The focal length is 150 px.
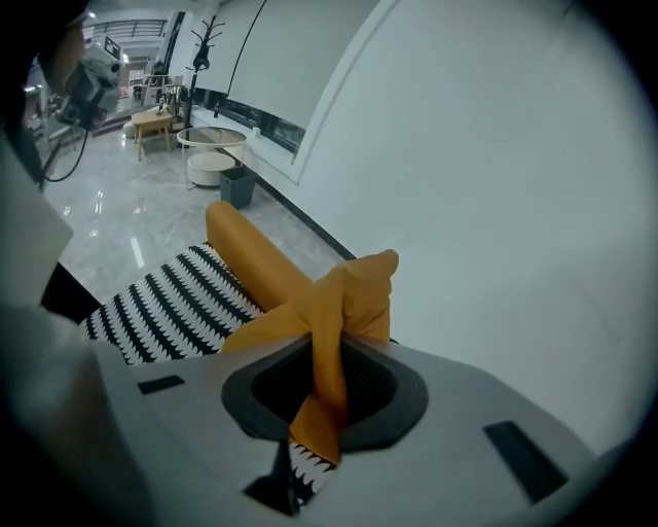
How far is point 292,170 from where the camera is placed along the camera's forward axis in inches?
46.13

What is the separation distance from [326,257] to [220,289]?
90.0 centimetres

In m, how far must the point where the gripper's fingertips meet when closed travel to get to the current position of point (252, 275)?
0.346

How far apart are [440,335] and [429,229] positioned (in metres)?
0.877

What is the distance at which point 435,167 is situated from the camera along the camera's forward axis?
0.673 m

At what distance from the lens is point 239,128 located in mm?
1423

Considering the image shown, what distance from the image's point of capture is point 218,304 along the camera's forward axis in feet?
1.301

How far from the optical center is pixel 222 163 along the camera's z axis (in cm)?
110.8

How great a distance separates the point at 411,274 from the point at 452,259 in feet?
0.963

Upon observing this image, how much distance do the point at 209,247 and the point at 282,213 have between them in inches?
37.34

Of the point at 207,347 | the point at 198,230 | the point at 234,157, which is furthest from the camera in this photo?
the point at 234,157

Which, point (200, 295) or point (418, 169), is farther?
point (418, 169)

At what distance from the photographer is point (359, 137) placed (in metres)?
0.806

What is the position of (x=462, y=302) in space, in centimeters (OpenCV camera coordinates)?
(89.5, 29.1, 86.6)

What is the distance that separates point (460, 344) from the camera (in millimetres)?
986

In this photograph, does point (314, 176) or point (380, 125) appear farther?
point (314, 176)

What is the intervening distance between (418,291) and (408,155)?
2.940ft

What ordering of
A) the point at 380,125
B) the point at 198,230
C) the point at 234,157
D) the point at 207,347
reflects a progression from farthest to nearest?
the point at 234,157 → the point at 198,230 → the point at 380,125 → the point at 207,347

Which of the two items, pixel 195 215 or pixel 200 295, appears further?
pixel 195 215

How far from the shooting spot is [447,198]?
0.698m

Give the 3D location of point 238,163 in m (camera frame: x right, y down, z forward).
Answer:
(-0.944, -0.977, 1.297)

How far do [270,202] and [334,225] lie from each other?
677mm

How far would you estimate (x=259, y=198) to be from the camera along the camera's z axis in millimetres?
1343

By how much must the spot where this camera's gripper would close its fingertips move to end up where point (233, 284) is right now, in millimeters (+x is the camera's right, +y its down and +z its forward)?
(-307, 28, 346)

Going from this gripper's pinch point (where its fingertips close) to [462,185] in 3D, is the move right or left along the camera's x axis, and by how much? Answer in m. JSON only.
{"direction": "right", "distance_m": 0.686}

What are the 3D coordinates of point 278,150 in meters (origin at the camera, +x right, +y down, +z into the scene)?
(-0.524, -1.074, 1.317)

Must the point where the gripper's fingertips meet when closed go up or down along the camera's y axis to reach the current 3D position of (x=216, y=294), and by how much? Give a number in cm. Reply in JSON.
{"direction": "down", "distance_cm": 5.5}
